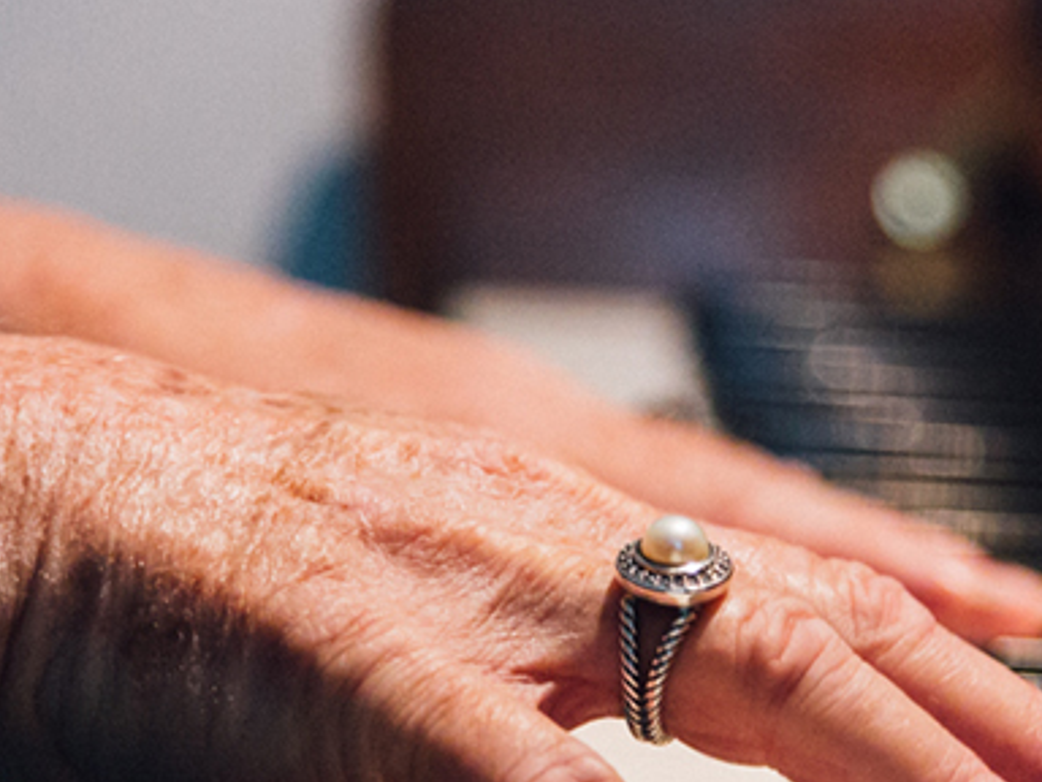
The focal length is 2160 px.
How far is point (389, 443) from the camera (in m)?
0.291
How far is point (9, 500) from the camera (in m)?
0.270
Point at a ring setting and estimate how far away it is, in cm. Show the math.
Pixel: (674, 587)
Edge pixels: (636, 737), (685, 517)
Apparent span = √((685 - 636)² + (737 - 517)²) = 225 px
Real span ≈ 2.8 cm
Depth = focal length × real span / apparent span = 2160 × 2.8 / 225 = 26.9 cm
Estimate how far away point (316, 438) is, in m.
0.289
